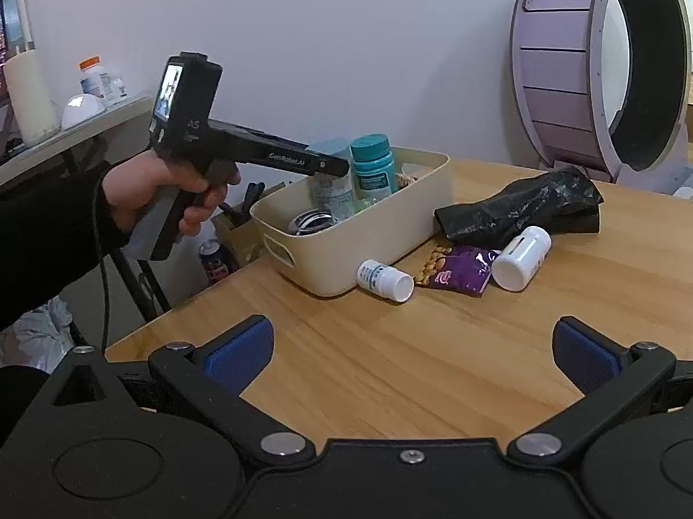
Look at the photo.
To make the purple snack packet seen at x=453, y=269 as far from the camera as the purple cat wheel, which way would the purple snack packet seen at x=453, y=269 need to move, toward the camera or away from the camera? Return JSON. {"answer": "away from the camera"}
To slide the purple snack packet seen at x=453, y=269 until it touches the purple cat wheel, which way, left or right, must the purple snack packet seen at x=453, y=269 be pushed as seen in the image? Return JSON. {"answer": "right"}
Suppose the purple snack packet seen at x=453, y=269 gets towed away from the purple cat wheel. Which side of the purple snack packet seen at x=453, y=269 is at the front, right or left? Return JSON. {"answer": "left"}
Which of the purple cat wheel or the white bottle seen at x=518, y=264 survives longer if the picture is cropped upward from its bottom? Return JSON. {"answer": "the purple cat wheel"}
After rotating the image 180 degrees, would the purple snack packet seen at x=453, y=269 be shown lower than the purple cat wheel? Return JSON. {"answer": "no"}
